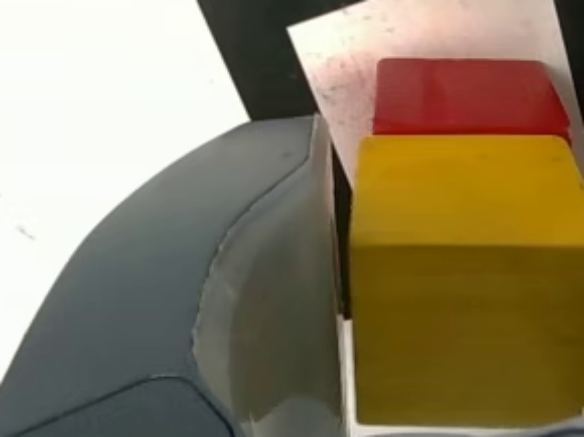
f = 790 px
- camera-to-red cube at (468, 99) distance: 16.6 centimetres
